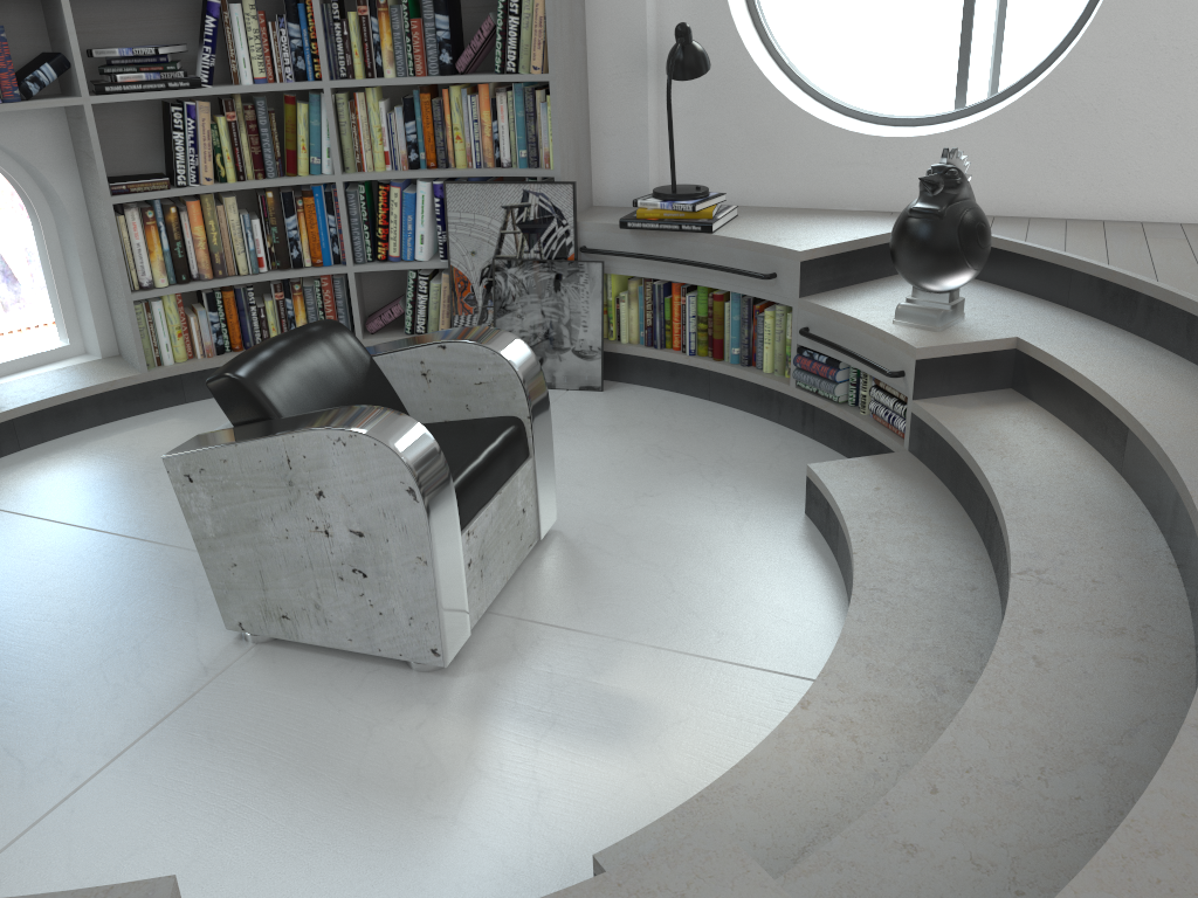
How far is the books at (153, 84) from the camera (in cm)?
417.7
